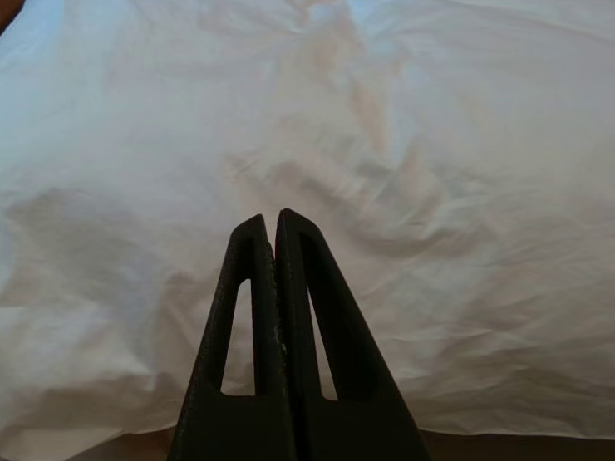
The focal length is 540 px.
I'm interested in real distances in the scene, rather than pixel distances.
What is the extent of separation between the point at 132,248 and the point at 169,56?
0.177 meters

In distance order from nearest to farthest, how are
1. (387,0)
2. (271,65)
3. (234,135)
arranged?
1. (234,135)
2. (271,65)
3. (387,0)

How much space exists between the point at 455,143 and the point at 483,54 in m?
0.116

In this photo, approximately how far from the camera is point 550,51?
485mm

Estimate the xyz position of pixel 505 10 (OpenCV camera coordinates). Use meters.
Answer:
(0.186, -0.210, 0.559)

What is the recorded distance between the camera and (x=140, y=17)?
0.492 meters

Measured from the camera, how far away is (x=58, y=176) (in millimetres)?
382

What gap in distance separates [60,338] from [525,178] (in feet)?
1.175

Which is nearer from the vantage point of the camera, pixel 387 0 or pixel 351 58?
pixel 351 58

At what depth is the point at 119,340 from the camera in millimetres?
396

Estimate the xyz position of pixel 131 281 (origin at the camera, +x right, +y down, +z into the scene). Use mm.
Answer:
(-128, 38, 379)

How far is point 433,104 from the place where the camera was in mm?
428

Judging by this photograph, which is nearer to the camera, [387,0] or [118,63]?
[118,63]

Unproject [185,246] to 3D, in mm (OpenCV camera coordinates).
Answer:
(-86, 11, 373)

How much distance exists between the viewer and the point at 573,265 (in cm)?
40.4

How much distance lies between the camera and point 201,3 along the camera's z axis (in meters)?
0.528

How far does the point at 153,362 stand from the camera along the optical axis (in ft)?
1.308

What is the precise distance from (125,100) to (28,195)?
105mm

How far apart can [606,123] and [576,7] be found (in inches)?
8.36

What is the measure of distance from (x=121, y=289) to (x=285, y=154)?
155 millimetres

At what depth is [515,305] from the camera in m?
0.407

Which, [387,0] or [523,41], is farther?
[387,0]

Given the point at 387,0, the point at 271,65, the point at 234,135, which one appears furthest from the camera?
the point at 387,0
